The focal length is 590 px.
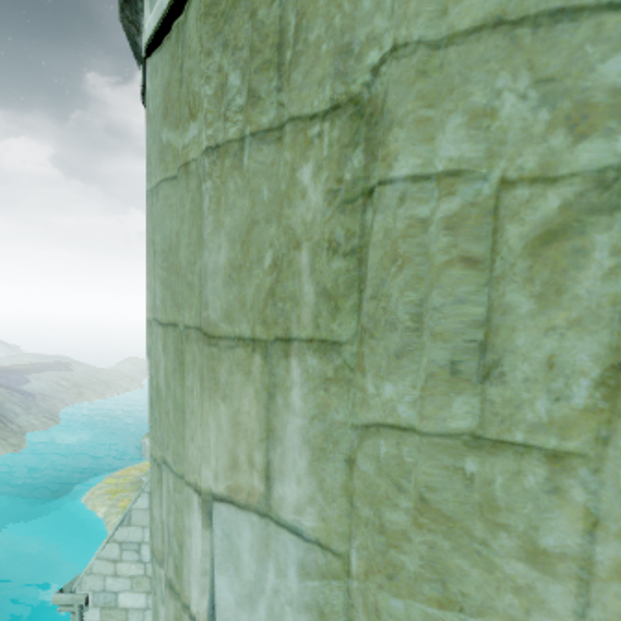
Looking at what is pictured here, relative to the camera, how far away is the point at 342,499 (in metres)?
1.05

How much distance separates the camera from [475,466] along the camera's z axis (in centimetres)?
85

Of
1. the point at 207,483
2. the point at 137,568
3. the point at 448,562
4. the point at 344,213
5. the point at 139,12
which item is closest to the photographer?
the point at 448,562

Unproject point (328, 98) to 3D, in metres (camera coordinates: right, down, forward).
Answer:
(0.04, -0.36, 1.13)

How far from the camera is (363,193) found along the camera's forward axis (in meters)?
1.05

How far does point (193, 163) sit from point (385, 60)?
2.16ft

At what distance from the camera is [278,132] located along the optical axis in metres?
1.26

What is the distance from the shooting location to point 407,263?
0.94 metres

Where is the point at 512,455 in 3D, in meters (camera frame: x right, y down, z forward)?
(0.30, 0.21, 0.82)

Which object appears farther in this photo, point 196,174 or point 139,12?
point 139,12

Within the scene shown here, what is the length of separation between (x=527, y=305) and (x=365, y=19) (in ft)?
1.84

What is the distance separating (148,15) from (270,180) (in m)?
1.03

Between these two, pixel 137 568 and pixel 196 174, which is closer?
pixel 196 174

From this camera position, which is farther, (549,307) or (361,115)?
(361,115)

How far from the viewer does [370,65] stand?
1054 millimetres

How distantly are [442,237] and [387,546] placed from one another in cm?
51

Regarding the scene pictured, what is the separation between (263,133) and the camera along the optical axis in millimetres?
1290

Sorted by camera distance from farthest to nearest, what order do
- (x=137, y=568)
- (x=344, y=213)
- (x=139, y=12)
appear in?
(x=137, y=568), (x=139, y=12), (x=344, y=213)

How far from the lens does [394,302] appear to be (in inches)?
37.7

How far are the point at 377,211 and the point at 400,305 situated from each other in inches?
6.4

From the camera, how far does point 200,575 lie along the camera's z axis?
57.6 inches

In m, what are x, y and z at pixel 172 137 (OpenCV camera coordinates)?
(-0.34, -0.44, 1.77)

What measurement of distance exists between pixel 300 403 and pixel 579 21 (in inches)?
29.6
